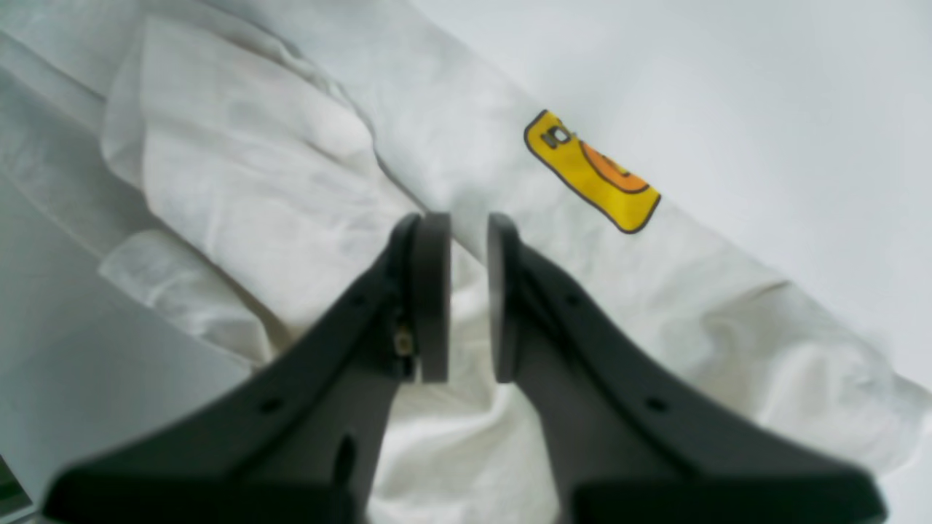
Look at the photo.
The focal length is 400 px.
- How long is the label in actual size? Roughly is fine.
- 8 cm
